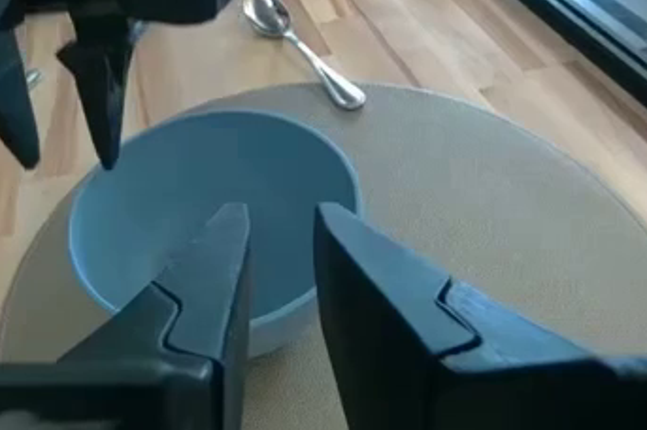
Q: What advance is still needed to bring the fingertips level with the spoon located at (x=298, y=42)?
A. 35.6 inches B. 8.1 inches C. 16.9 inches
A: C
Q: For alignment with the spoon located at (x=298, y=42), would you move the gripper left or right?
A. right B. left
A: A
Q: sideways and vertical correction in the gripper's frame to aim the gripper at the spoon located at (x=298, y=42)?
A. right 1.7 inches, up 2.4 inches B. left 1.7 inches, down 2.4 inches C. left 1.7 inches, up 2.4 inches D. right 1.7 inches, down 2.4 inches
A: D
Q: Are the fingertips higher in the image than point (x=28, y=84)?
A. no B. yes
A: A
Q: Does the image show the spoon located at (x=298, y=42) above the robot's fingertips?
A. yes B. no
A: A
